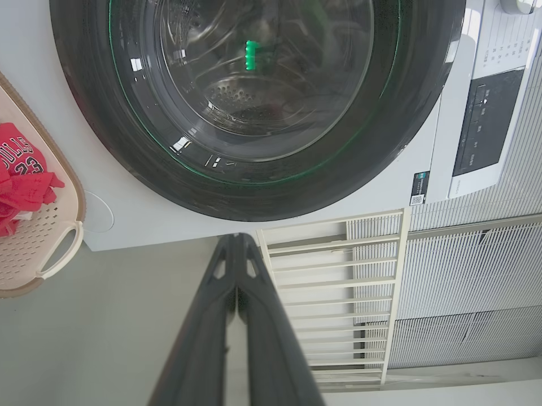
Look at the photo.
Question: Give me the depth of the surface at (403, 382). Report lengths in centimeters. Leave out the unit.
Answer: 212.8

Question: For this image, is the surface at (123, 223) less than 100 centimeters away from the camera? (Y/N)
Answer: Y

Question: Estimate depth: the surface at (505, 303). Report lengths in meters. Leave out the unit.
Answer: 1.904

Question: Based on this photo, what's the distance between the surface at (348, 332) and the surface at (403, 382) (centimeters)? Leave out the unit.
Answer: 62.3

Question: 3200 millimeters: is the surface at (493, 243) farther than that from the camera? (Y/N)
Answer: N

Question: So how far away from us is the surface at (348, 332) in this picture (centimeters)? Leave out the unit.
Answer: 205.1

